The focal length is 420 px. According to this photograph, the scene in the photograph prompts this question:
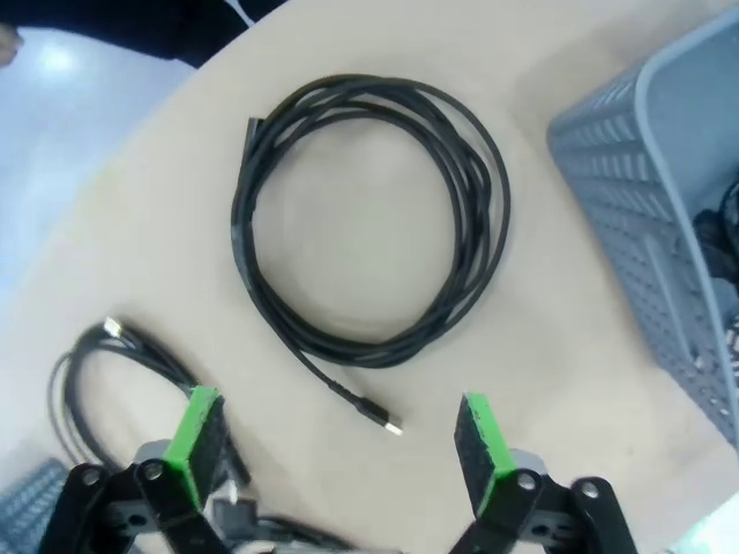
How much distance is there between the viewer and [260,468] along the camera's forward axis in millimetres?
300

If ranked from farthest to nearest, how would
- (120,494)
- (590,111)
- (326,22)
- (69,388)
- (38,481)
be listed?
(38,481) → (69,388) → (326,22) → (590,111) → (120,494)

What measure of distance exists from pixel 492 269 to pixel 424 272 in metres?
0.04

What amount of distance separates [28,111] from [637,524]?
192.3 cm

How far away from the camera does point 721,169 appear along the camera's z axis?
0.21 metres

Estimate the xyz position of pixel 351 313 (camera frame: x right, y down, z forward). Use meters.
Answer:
(-0.011, 0.017, 0.262)

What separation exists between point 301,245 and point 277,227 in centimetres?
1.8

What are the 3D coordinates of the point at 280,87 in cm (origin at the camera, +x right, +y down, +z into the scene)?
(-5.4, -12.0, 22.9)

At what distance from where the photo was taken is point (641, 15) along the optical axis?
19.6 centimetres

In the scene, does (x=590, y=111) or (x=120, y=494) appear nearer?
(x=120, y=494)

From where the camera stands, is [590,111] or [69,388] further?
[69,388]

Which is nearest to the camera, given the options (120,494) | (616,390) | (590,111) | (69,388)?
(120,494)

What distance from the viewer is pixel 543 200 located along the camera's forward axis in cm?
23.6

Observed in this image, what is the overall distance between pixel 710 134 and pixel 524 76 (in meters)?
0.15

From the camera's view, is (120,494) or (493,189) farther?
(493,189)

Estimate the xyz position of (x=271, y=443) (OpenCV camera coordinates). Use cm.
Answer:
(-7.3, 11.7, 29.3)

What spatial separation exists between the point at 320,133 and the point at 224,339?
0.15 m

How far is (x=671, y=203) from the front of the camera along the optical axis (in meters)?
0.12

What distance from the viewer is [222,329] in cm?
27.2

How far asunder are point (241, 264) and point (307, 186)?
0.06 meters

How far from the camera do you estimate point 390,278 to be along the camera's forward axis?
0.835 feet

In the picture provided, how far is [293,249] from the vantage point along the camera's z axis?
254 mm

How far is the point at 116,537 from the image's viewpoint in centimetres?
7.8
